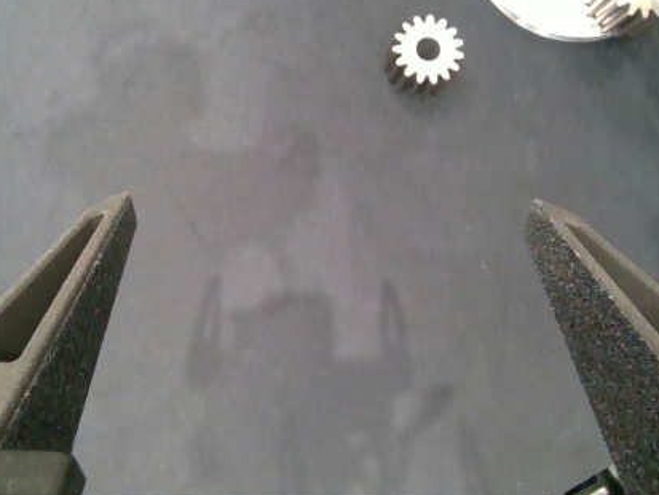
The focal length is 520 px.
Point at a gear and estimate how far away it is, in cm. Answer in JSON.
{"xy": [423, 55], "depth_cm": 31.4}
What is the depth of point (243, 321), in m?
0.310
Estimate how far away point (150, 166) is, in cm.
31.6
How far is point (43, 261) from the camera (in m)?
0.099
